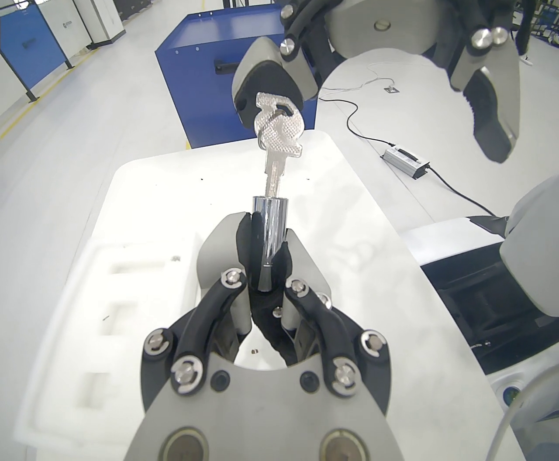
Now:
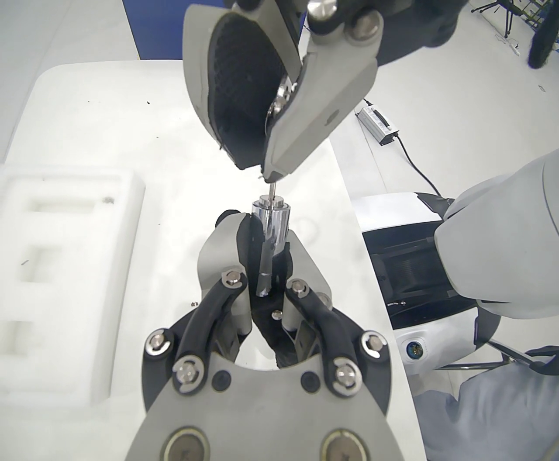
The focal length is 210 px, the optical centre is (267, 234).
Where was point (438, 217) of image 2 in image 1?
[500, 238]
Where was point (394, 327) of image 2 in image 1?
[485, 372]
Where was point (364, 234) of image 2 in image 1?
[423, 267]
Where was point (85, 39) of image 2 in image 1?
[144, 141]
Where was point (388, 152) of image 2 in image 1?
[425, 184]
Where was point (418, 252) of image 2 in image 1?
[489, 280]
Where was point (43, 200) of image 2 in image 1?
[123, 263]
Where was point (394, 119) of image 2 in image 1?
[420, 153]
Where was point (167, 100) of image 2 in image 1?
[216, 174]
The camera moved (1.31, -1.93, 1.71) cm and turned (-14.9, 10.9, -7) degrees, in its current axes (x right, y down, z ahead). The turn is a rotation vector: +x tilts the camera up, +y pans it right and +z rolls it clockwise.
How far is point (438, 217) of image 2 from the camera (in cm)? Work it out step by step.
Match in image 1: (500, 238)
Lens distortion: too large to triangulate
Depth by eye ~ 72.8 cm
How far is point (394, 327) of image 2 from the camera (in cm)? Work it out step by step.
Match in image 1: (485, 372)
Lens distortion: too large to triangulate
Depth by eye ~ 58.5 cm
